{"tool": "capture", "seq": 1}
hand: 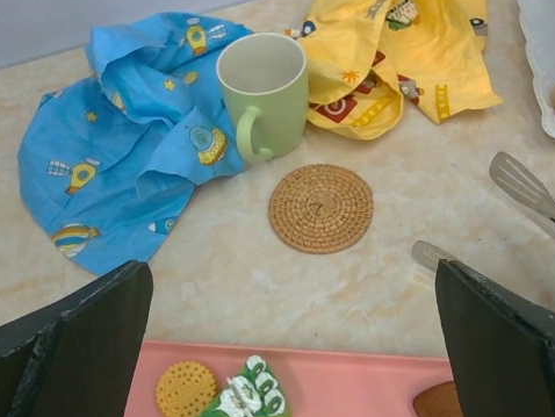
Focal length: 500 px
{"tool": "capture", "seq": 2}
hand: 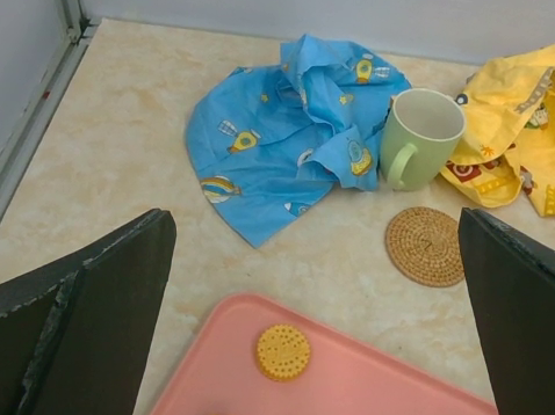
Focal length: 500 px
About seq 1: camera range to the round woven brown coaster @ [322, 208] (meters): 0.473
